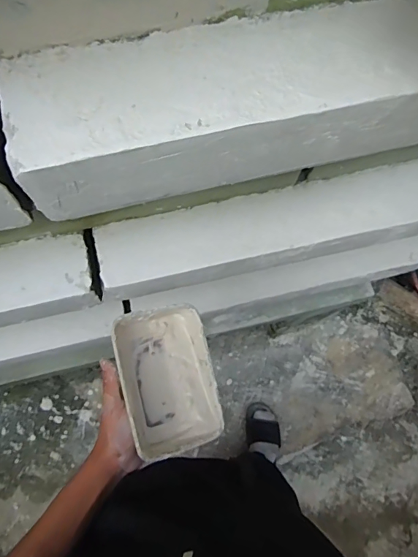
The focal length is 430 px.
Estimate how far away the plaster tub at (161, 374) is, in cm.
52.3
